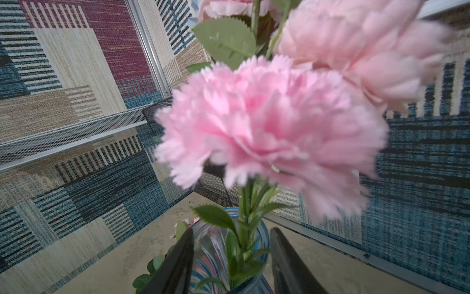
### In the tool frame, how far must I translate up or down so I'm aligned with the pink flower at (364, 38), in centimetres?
up by 9 cm

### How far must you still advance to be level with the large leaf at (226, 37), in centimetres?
6 cm

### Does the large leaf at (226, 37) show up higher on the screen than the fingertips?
yes

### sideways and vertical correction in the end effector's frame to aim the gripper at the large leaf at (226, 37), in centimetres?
left by 1 cm and up by 10 cm

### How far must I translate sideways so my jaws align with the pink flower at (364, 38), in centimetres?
right by 5 cm

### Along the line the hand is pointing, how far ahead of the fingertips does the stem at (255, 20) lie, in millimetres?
64 mm

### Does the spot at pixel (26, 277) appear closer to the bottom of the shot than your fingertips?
yes

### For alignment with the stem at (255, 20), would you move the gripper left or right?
right

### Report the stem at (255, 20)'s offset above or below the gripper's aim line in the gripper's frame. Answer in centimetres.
up by 11 cm

